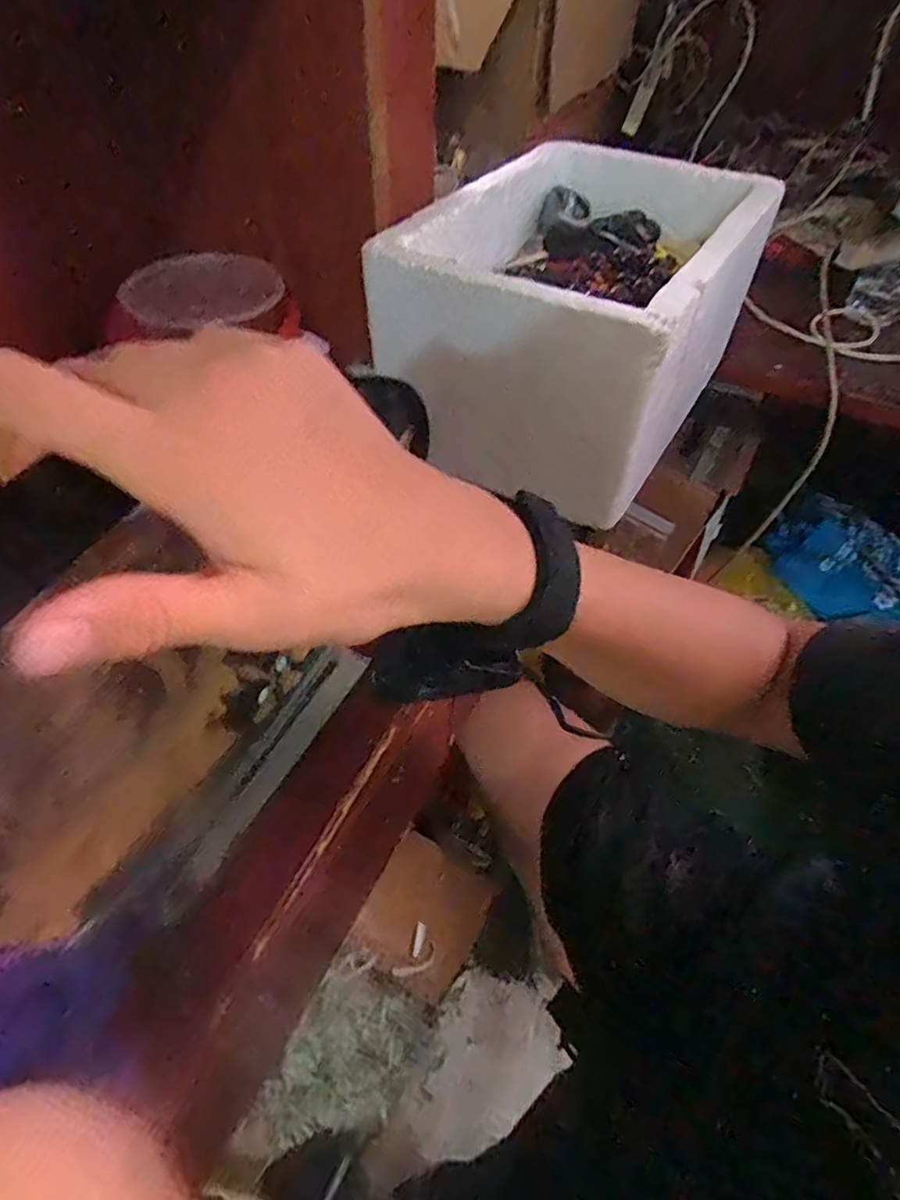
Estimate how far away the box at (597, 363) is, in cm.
55.4
